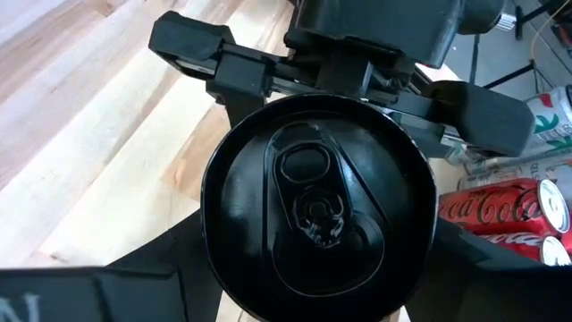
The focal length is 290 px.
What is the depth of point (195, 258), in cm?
6.9
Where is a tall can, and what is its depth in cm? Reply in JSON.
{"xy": [550, 168], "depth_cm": 33.9}
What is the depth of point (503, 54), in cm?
312.2
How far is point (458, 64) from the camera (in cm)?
255.1
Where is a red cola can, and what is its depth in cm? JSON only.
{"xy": [515, 206], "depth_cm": 29.8}
